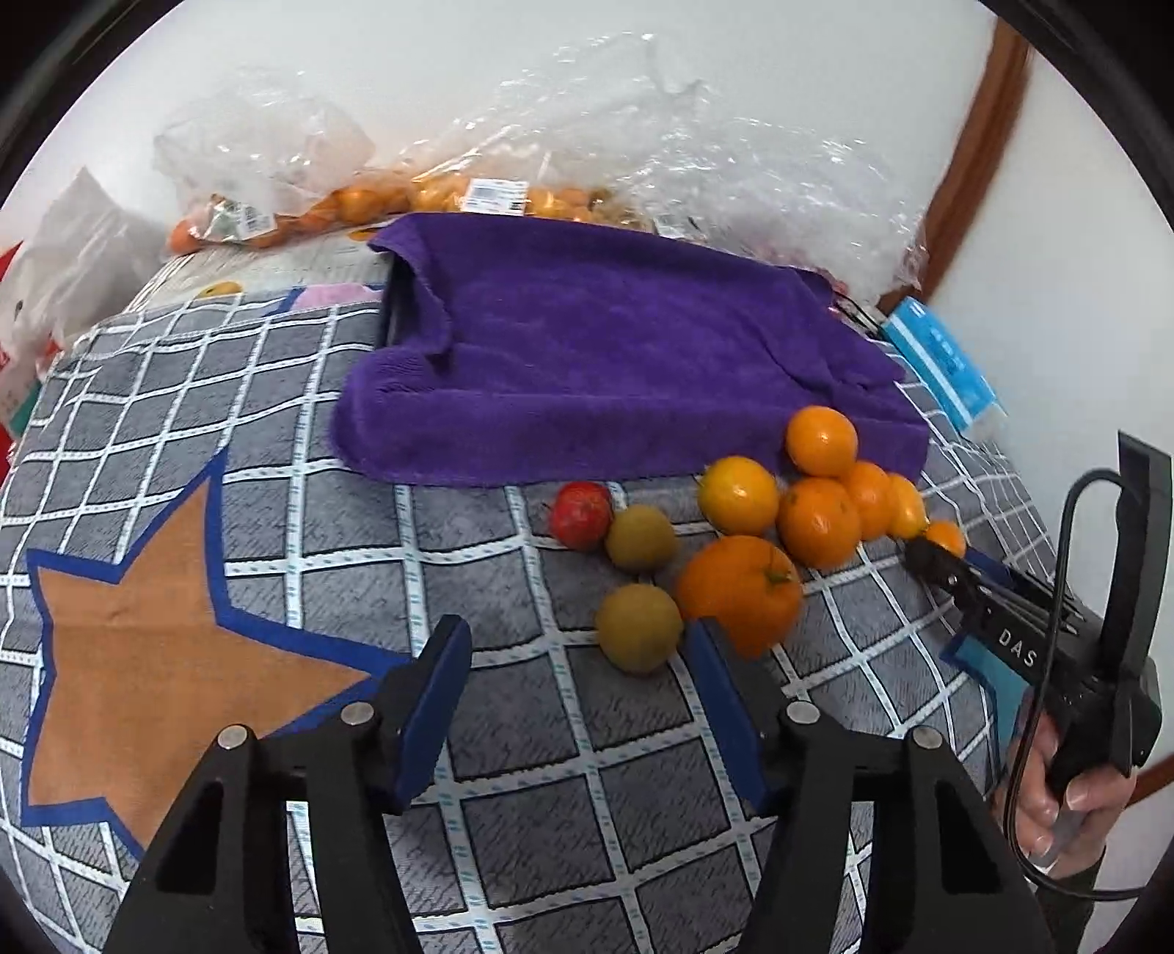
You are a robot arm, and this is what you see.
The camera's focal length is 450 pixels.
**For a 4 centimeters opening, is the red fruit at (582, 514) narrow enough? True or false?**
true

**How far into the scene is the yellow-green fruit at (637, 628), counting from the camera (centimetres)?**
13.0 centimeters

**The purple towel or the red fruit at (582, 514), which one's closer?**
the red fruit

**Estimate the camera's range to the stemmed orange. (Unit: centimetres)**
13.1 centimeters

